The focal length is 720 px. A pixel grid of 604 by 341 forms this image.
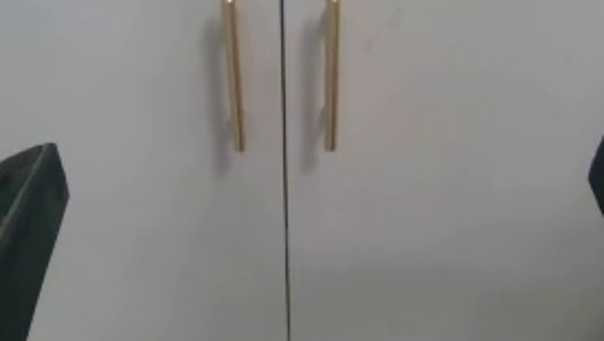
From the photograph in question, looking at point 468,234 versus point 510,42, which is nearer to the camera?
point 510,42

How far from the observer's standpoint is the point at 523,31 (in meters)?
0.613

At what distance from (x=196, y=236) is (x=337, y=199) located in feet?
0.501

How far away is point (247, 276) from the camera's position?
0.786m

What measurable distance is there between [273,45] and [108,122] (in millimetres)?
169

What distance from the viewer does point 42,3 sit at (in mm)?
579

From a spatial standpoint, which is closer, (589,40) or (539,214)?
(589,40)

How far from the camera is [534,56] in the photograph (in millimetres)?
627

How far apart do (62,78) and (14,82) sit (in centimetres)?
4.4

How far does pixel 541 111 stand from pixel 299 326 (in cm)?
37.4

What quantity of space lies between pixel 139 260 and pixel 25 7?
29.8cm

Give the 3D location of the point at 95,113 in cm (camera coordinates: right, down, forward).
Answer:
(-18.7, -5.0, 64.6)

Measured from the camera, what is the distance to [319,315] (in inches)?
32.83

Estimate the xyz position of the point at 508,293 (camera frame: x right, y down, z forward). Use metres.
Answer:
(0.234, 0.142, 0.815)

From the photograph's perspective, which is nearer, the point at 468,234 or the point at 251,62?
the point at 251,62

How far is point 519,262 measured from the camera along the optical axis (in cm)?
78.4

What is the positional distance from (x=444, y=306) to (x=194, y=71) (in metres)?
0.408

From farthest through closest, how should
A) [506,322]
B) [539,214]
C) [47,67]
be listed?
1. [506,322]
2. [539,214]
3. [47,67]

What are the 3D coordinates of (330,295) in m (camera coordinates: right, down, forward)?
(0.032, 0.145, 0.812)

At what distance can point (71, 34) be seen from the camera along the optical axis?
596mm

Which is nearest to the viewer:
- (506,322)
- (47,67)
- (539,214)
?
(47,67)

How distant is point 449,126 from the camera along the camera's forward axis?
26.32 inches

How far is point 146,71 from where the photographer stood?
0.623 m
